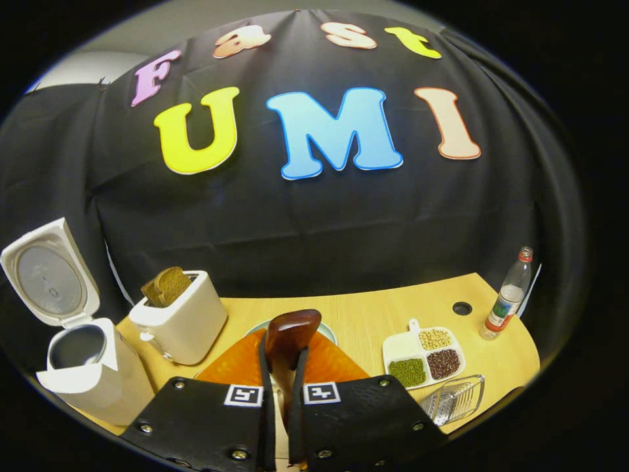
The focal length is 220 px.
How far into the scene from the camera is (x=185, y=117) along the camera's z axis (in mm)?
470

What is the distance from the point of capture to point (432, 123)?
48.1 centimetres

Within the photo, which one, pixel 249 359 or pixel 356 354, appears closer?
pixel 249 359

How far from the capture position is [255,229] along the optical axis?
1.899ft

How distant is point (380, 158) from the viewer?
0.521 m

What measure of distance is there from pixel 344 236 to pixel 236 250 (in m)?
0.321

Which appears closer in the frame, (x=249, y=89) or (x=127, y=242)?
(x=249, y=89)

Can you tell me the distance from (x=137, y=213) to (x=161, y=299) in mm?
491

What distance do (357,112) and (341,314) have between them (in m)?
0.599

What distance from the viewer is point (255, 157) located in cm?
52.1

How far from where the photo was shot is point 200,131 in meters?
0.490

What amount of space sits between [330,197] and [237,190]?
25.7 cm

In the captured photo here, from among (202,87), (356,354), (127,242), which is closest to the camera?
(356,354)

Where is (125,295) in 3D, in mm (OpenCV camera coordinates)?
(-793, 293, 594)

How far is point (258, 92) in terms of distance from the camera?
46.3cm

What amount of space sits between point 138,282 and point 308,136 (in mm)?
876

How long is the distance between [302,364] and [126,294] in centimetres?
96.3

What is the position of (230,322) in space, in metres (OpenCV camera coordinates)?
(-0.201, 0.246, 0.456)

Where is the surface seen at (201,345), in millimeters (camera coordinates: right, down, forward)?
(-217, 252, 326)

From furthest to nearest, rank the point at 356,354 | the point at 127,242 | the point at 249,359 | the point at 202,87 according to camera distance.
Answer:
the point at 127,242
the point at 202,87
the point at 356,354
the point at 249,359

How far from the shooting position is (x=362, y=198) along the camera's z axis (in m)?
0.553

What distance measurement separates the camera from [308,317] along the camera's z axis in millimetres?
100

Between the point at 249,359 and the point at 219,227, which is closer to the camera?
the point at 249,359
